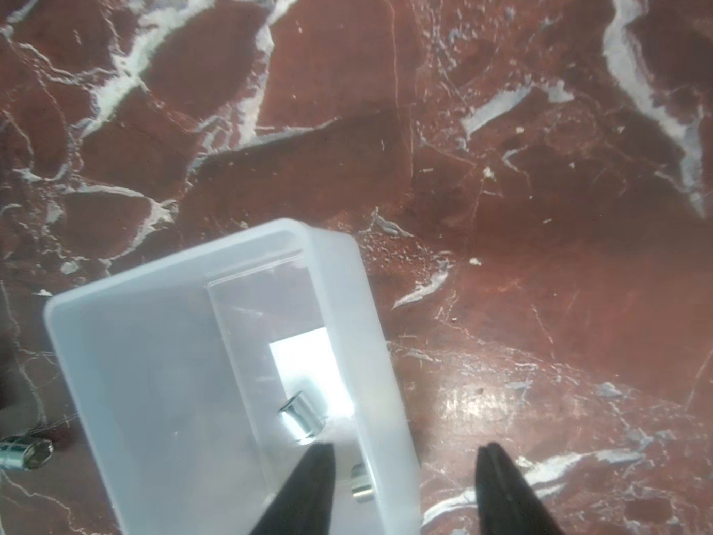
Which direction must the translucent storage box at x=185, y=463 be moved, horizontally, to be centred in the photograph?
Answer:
right
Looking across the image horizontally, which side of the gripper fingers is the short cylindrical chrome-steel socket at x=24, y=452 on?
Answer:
left
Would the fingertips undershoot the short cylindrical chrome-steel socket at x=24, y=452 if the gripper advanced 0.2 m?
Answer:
no
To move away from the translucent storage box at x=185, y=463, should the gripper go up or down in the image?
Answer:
up
